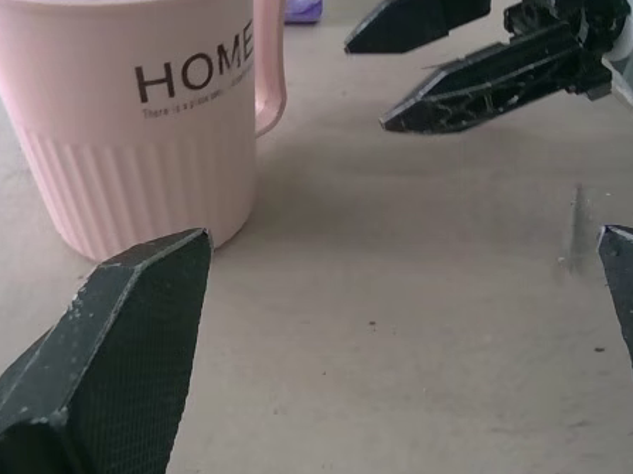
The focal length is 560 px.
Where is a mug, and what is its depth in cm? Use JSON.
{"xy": [128, 85], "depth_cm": 14.6}
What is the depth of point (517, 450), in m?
0.154
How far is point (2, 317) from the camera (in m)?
0.173
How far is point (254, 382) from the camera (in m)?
0.163
